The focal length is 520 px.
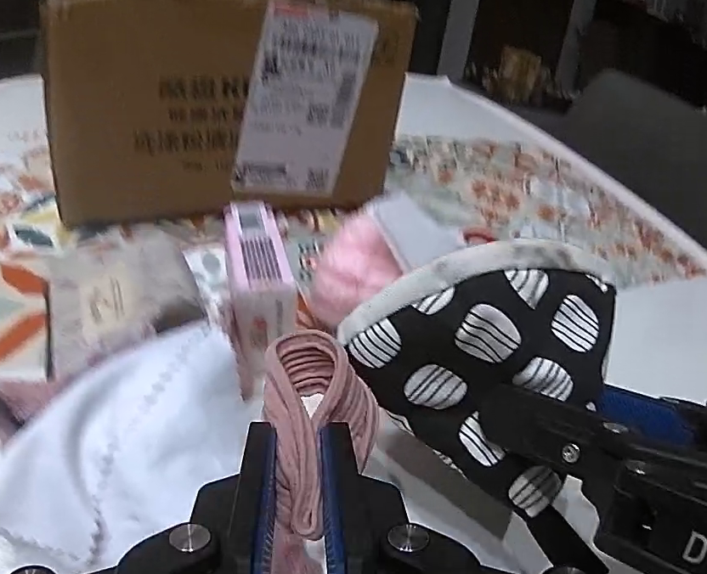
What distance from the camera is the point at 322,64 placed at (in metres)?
0.306

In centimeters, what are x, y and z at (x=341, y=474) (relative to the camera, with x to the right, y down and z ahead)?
(-0.2, 3.6, 9.8)

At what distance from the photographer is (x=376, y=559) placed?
2.93 inches

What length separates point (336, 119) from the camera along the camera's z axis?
333mm

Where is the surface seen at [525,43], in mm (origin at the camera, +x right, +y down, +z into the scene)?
(992, -1361, 2605)

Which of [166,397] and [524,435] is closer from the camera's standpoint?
[524,435]

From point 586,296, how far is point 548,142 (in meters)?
0.580

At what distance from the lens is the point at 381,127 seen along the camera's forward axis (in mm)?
351

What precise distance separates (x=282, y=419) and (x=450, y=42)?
2.982m

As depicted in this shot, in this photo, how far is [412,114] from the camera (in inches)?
25.24

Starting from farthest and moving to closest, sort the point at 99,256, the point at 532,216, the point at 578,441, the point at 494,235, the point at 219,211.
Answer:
the point at 532,216 → the point at 494,235 → the point at 219,211 → the point at 99,256 → the point at 578,441

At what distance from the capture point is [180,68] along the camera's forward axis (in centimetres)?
27.2

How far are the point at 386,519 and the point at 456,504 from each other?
129 millimetres

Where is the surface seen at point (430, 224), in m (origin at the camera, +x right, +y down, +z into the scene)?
(0.043, -0.034, 0.286)

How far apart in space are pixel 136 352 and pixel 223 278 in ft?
0.393

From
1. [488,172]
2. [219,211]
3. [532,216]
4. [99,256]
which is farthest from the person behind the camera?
[488,172]

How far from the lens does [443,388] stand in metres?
0.160

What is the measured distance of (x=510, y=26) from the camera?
2.513 m

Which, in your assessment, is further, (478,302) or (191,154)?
(191,154)

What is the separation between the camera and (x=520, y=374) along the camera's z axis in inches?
6.04

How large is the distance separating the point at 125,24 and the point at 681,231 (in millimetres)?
612

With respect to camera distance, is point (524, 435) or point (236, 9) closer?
point (524, 435)

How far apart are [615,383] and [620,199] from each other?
0.348m
